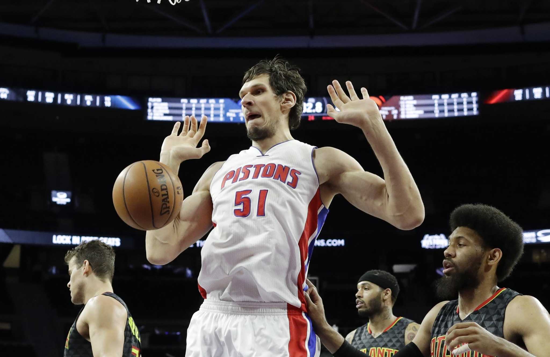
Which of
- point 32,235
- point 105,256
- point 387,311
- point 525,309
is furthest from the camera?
point 32,235

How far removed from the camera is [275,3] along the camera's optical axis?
15086 mm

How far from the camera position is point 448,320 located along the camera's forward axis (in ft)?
9.85

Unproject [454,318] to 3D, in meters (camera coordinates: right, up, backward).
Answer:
(0.93, -0.72, -2.97)

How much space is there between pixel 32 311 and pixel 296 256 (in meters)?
14.1

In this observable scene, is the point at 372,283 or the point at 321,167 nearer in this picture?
the point at 321,167

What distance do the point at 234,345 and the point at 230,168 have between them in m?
0.84

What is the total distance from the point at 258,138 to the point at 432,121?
11.9 m

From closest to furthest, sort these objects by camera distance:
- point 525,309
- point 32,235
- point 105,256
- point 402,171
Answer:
point 402,171 < point 525,309 < point 105,256 < point 32,235

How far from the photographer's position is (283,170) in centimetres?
258

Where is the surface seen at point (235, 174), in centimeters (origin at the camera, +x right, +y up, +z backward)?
(-18, 2, -266)

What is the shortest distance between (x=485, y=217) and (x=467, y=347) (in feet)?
2.87

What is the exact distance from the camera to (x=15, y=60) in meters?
15.3

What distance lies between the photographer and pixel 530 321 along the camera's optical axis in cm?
262

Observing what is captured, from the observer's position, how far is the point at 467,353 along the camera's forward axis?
2.78m

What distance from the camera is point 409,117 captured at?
13570 millimetres

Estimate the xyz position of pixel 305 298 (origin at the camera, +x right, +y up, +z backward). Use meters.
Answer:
(0.13, -0.53, -2.53)

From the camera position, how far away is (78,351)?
151 inches

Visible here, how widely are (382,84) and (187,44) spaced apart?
5.51m

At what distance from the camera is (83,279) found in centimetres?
421

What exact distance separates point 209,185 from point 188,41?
550 inches

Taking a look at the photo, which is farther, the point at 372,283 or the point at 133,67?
the point at 133,67

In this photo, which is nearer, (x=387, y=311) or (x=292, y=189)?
(x=292, y=189)
